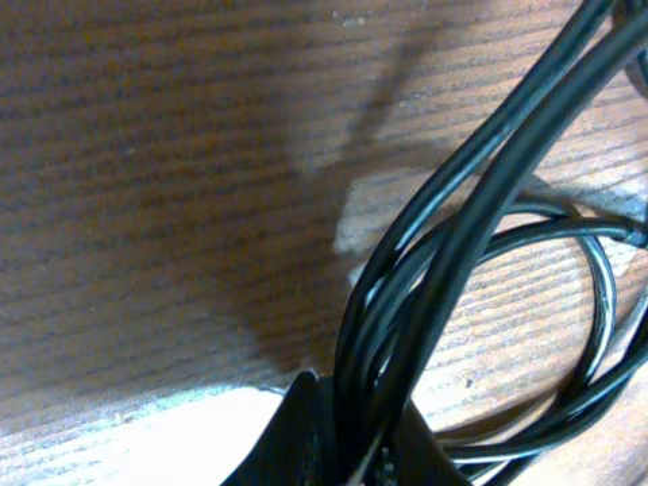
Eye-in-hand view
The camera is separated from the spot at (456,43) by 0.084 m.
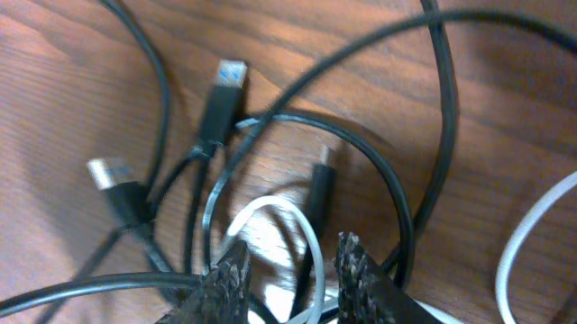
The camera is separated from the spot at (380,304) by 0.057 m.
